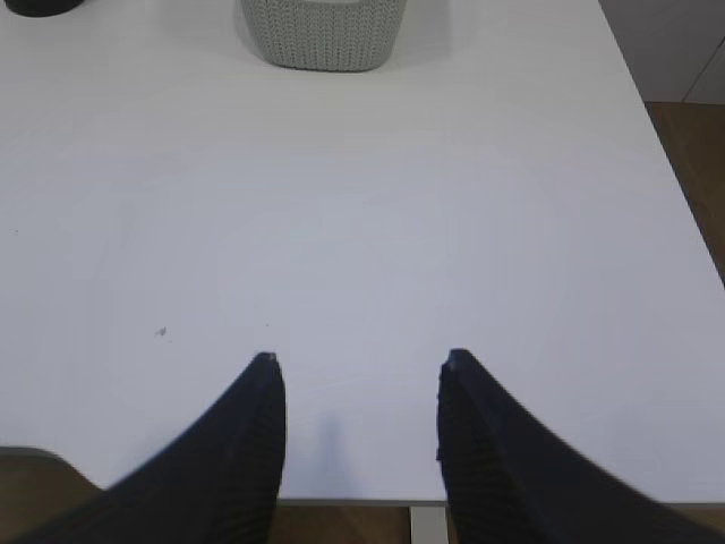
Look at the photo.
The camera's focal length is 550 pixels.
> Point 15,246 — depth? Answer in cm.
38.9
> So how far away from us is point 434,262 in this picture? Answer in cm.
40.1
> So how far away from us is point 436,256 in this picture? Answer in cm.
40.3
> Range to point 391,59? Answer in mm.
532
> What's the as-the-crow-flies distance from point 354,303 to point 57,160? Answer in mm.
261
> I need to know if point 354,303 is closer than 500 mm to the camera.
Yes.
